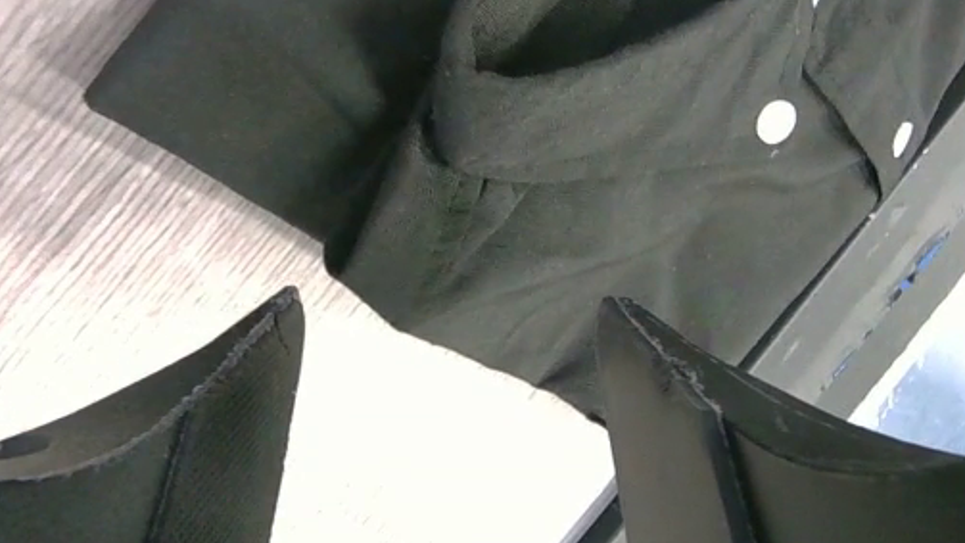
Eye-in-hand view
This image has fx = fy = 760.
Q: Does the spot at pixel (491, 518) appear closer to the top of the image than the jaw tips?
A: no
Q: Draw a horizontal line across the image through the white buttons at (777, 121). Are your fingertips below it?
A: yes
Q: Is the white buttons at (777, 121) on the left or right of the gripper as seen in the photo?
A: right
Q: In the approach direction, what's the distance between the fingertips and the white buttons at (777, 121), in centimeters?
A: 7.3 centimeters
